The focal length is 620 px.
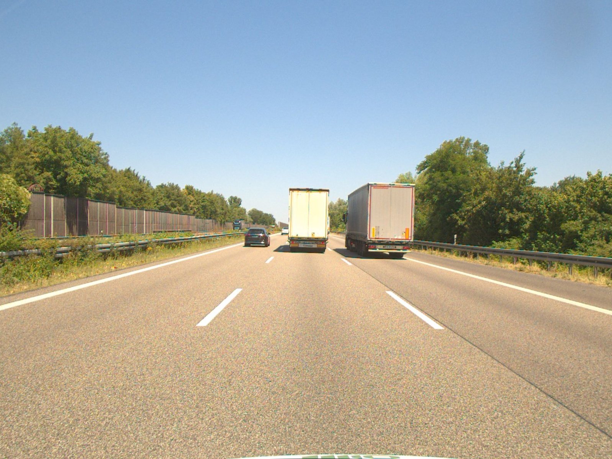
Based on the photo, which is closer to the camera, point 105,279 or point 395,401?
point 395,401

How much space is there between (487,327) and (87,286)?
1043 centimetres

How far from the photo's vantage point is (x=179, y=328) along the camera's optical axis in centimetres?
941

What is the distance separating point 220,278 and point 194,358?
11.4 meters

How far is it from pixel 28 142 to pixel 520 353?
258ft

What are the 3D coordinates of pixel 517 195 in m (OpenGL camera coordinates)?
(13.49, 2.05, -39.07)

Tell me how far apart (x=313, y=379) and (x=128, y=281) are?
12324mm

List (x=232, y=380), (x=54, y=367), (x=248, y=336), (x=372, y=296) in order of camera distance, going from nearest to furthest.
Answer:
(x=232, y=380) < (x=54, y=367) < (x=248, y=336) < (x=372, y=296)

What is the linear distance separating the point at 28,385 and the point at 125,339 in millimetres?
2668

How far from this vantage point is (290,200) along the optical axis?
38485mm

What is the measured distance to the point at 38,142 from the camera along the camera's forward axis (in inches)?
2914

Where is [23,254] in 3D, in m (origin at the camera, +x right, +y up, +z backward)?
(-7.97, -0.66, -17.58)

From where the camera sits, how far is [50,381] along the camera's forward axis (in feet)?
20.3

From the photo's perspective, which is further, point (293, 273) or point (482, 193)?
point (482, 193)

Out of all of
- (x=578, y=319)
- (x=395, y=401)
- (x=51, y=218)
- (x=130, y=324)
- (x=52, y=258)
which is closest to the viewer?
(x=395, y=401)

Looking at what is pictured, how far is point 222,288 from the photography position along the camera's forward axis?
620 inches

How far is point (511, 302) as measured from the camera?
13.2 meters

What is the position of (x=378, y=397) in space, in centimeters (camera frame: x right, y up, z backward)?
(66, -146, -562)

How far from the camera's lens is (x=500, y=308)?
482 inches

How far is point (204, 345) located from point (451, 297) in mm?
7547

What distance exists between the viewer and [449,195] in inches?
2003

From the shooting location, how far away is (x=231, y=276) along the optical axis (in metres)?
19.6

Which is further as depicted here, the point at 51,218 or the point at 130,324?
the point at 51,218
